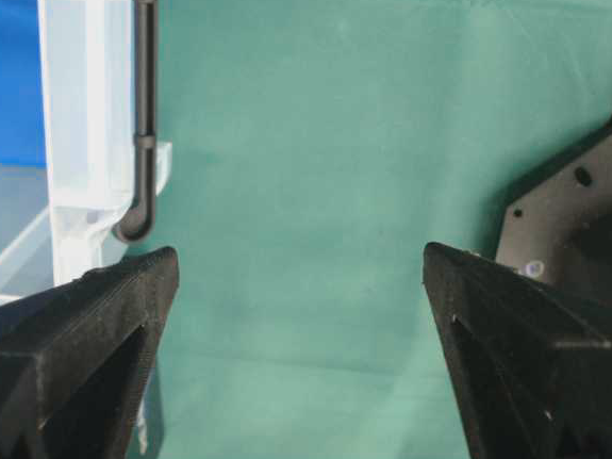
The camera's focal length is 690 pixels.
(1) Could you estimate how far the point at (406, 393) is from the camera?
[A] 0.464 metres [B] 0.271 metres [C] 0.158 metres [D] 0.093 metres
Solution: [A] 0.464 metres
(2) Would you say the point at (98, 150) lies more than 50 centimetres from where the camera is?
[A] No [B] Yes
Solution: [A] No
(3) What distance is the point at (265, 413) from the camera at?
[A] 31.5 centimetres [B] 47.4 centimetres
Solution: [B] 47.4 centimetres
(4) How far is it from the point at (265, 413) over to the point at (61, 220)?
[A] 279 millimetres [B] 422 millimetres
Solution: [A] 279 millimetres
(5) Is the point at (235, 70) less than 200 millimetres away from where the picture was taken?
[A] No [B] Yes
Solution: [A] No
